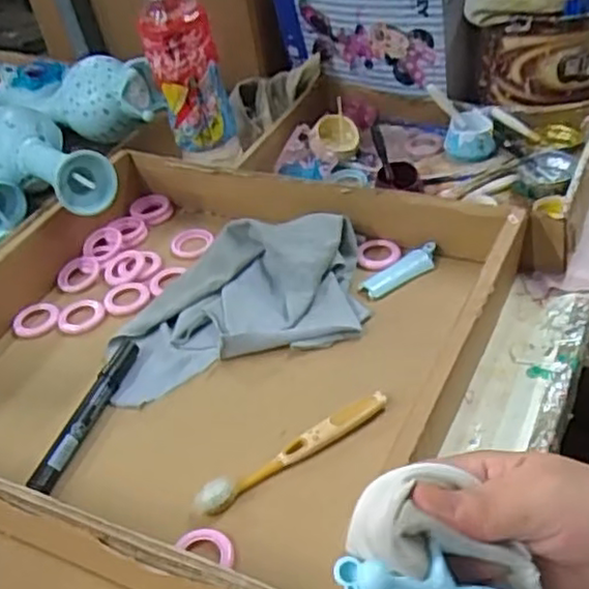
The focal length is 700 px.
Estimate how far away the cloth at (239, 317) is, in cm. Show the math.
Edges: (109, 342), (355, 262)
Actual span parallel to the image plane ≈ 19.3 cm
Span in pixels = √((355 - 109)² + (342 - 262)²) = 259 px
Distance = focal length · actual span / span in pixels = 700 · 19.3 / 259 = 52.2 cm
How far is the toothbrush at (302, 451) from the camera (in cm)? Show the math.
Edges: (194, 509), (384, 395)
Actual span parallel to the image plane ≈ 14.0 cm
Span in pixels = √((384 - 194)² + (509 - 395)²) = 222 px
Distance = focal length · actual span / span in pixels = 700 · 14.0 / 222 = 44.1 cm
